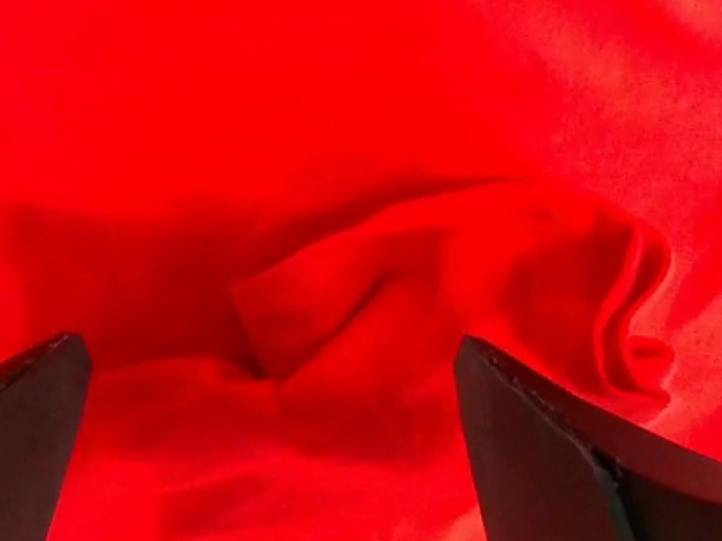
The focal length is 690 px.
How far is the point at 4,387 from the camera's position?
0.104m

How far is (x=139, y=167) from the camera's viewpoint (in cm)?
14.0

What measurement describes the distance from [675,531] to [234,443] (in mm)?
108

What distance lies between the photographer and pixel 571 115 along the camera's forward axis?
156mm

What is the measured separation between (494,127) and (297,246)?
50 mm

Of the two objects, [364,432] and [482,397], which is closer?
[482,397]

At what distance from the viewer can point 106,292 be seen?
0.150 meters

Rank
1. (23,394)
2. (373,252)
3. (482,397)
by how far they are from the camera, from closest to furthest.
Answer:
(23,394) < (482,397) < (373,252)

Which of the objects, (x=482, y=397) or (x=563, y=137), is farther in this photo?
(x=563, y=137)

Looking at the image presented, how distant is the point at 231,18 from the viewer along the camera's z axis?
131mm

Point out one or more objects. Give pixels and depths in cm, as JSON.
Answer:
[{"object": "small raised wrinkle", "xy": [440, 283], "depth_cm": 16.0}]

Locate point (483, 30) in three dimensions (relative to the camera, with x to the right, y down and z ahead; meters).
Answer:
(0.025, -0.049, 0.143)

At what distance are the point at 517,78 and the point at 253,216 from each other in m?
0.064

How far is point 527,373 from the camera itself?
0.121m

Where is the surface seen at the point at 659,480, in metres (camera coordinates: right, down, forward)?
(0.032, 0.023, 0.077)

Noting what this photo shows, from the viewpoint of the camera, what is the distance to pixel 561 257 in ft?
0.540

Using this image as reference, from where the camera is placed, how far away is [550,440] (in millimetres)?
97

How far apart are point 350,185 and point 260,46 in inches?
1.39
